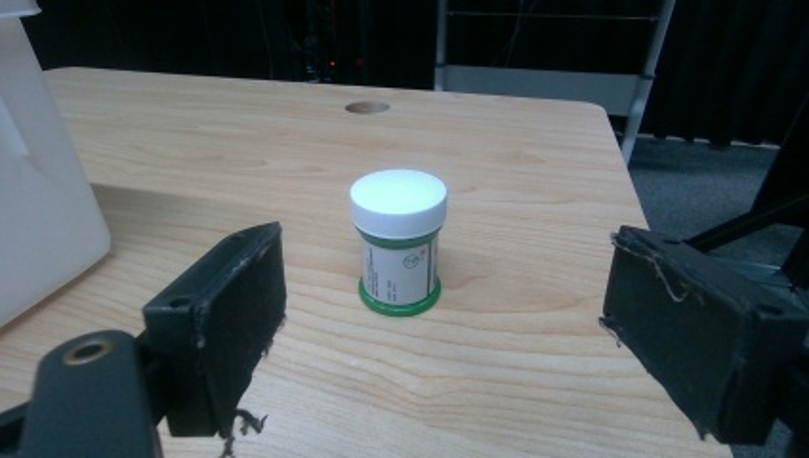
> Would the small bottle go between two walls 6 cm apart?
Yes
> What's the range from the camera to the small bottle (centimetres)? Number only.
16.3
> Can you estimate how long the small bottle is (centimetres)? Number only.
6.3
